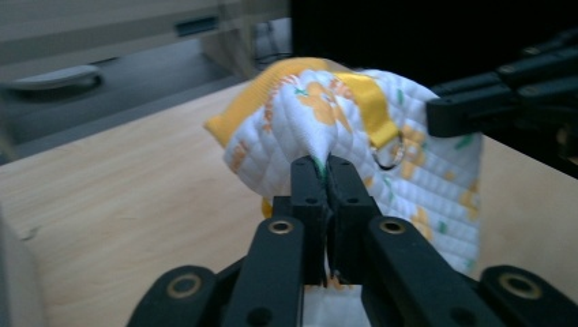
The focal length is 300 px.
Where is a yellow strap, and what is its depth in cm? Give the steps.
Location: (382, 130)
Edge pixels: (353, 73), (388, 140)
Size in the image = sqrt((388 - 353)^2 + (140 - 73)^2) = 76 px
Physical size: about 4.2 cm
Depth = focal length * physical size / size in the image = 300 * 4.2 / 76 = 16.6 cm
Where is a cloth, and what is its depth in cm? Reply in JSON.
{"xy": [311, 111], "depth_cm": 12.2}
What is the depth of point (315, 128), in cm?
11.4
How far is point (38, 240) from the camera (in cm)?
30.3
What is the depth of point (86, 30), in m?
1.115
